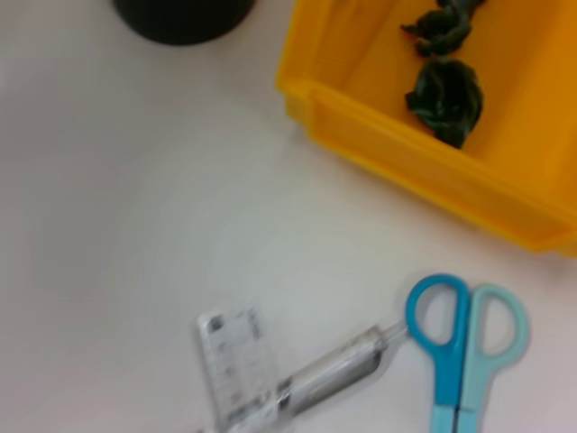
> what depth is the point at x=92, y=222 at
Use inches.
10.1
> From the viewpoint of this shot, is the point at x=155, y=15 under 25 inches away?
Yes
> depth from camera for the point at x=197, y=192
Use inches.
10.3
> What distance is the point at x=533, y=325 from the camera at, in inches?
9.6
